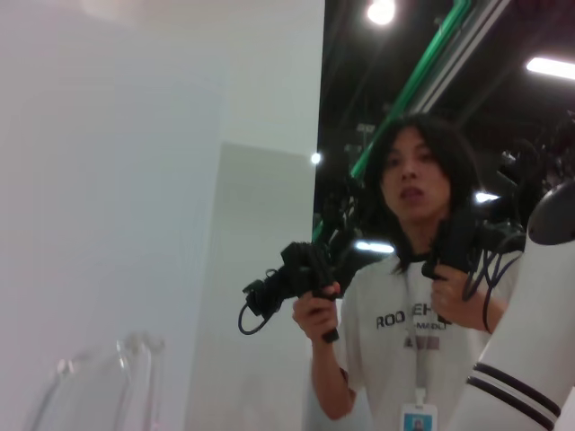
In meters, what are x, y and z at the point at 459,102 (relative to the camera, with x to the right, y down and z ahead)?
(1.667, -1.080, 5.165)

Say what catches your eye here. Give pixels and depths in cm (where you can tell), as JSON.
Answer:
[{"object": "white arm segment", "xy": [530, 341]}, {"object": "clear glasses", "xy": [118, 378]}, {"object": "person", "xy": [413, 297], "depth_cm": 112.0}]

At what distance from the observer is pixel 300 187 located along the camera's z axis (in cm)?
202.0

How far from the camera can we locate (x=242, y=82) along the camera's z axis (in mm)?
2155

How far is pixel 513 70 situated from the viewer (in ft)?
15.06

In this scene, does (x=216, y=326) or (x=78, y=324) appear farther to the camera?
(x=216, y=326)

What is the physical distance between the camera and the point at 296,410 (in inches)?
70.22

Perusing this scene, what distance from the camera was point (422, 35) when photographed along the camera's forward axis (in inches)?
182.42

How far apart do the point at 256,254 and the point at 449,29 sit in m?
3.00

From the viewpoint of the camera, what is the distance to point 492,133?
5.60 meters

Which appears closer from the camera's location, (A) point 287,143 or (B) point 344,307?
(B) point 344,307

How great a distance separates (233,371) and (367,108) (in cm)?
449.1

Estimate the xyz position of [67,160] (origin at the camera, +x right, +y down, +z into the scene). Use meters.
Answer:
(-0.326, -0.088, 0.842)

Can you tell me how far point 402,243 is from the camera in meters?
1.22

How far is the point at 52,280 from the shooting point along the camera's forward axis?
0.76 m

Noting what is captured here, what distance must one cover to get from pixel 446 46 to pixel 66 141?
12.933 feet

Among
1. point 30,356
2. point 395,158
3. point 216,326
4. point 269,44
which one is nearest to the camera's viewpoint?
point 30,356

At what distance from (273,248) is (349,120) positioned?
4424mm
